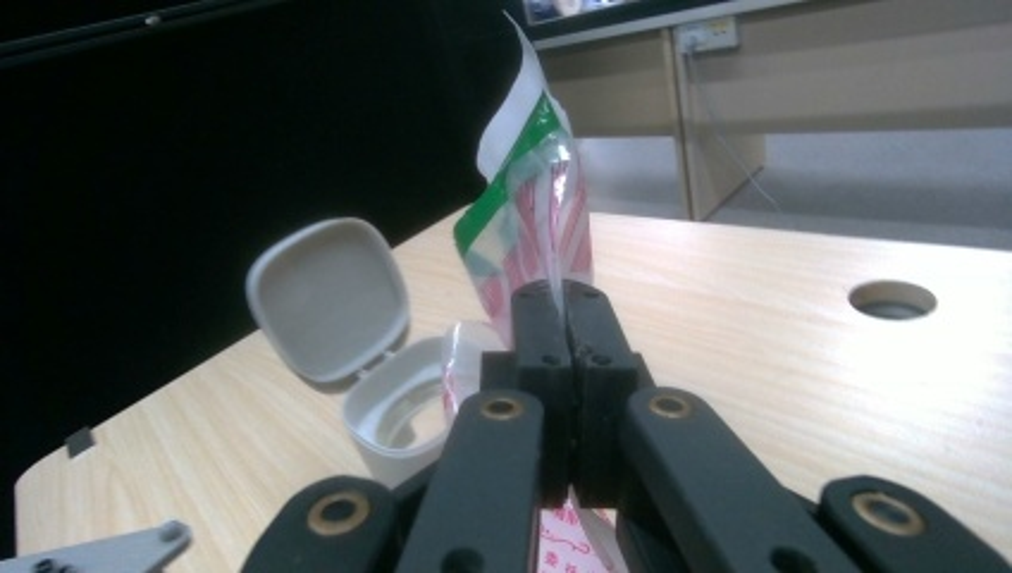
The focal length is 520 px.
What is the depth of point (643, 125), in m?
1.849
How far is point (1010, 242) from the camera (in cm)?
139.3
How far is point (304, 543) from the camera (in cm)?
5.1
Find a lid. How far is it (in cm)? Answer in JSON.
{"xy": [325, 282], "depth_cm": 26.4}
